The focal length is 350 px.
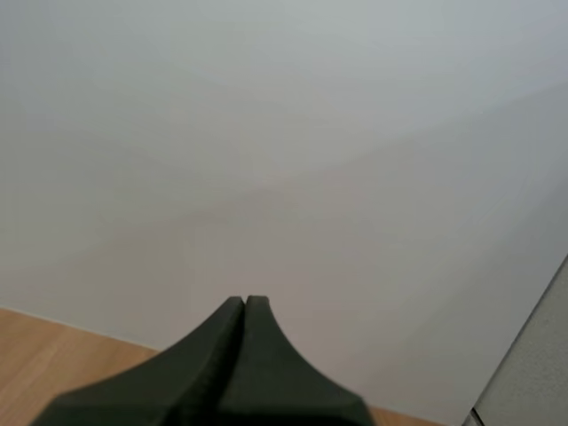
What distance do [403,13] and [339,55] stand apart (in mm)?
86

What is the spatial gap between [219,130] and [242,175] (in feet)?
0.203

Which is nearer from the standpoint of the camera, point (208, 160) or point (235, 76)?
point (235, 76)

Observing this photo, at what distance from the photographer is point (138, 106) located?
0.402 meters

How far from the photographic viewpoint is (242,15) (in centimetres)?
37.9

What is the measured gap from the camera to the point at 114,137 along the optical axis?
0.412 m

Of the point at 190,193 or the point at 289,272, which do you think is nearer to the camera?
the point at 190,193

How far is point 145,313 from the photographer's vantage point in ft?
1.620

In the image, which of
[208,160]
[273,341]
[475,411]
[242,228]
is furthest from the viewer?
[475,411]

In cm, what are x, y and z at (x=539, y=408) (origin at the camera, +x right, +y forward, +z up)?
(33.6, 45.3, -25.6)

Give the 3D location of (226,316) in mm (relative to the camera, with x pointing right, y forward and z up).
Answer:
(-17, 97, -28)

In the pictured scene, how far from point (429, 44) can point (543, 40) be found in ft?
0.451

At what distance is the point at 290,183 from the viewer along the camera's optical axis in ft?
1.455

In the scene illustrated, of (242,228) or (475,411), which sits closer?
(242,228)

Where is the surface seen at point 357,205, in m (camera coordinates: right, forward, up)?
(0.095, 0.461, 0.015)

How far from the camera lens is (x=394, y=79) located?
0.410 metres

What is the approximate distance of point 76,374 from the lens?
0.485 metres

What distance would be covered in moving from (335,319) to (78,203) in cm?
38.8

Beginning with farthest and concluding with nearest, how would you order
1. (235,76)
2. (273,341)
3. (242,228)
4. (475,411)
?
(475,411) → (242,228) → (235,76) → (273,341)

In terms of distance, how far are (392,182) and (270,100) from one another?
0.621 feet

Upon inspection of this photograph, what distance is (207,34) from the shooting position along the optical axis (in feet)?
1.255

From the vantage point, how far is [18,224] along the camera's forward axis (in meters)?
0.443

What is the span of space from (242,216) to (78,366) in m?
0.334
